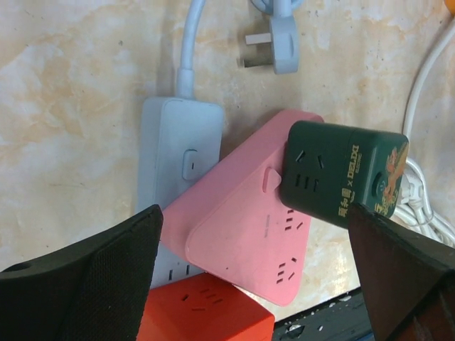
Project the centers of the pink socket block seen at (232, 230) and the dark green socket cube seen at (345, 165) onto the image's horizontal axis. Which end of the resulting interval, left or right, comes from the dark green socket cube seen at (345, 165)?
=> right
Which appears later when sweeping across the photo from right to left, the dark green socket cube seen at (345, 165) or the pink socket block seen at (232, 230)?
=> the pink socket block
Suppose you tipped the photo onto its side so its top edge faced right. Which of the pink socket block seen at (232, 230) or the dark green socket cube seen at (345, 165) would sit nearer the left edge?
=> the pink socket block
